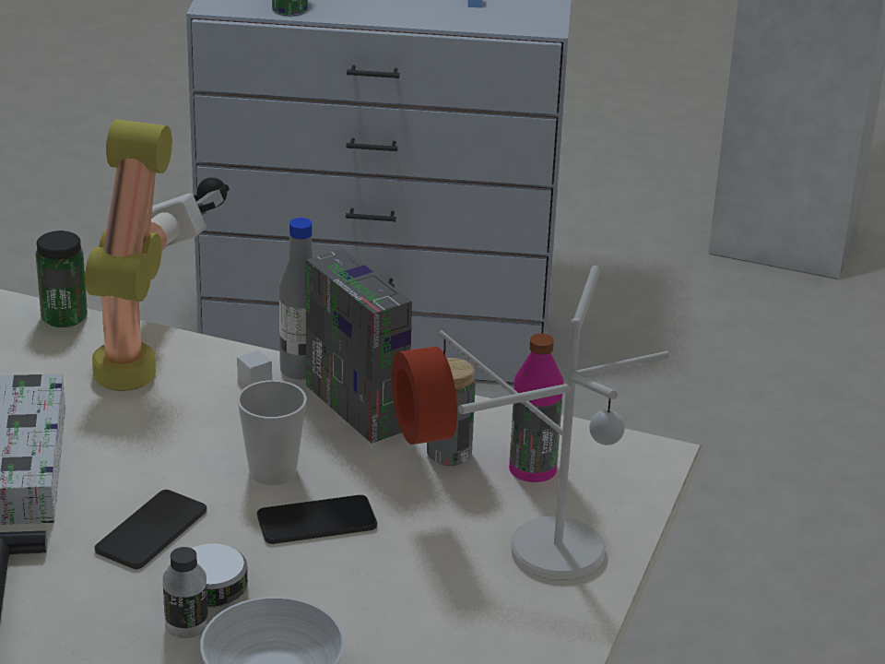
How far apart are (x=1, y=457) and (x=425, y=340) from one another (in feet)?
6.471

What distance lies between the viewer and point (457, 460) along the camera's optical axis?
257.4cm

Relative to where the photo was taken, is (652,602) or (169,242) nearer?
(169,242)

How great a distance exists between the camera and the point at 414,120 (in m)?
4.093

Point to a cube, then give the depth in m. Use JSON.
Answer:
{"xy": [253, 368], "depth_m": 2.707}

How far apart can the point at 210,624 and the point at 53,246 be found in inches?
30.52

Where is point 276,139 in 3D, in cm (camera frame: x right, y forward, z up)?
(-34.9, 414.4, 40.3)

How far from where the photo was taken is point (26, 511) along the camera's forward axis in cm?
243.7

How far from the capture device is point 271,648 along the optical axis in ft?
7.400

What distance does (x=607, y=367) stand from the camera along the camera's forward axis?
2.291 metres

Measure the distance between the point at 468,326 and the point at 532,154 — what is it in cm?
44.5

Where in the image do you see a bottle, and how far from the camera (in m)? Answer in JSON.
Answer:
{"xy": [526, 427], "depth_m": 2.517}

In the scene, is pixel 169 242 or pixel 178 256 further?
pixel 178 256

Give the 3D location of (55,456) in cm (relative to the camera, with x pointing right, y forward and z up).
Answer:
(-48.9, 249.6, -15.7)

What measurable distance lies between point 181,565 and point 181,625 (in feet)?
0.262

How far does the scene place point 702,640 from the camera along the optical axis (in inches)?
145.17

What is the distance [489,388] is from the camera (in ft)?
14.431

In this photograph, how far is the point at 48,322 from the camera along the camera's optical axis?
9.313 ft

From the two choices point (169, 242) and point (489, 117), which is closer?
point (169, 242)
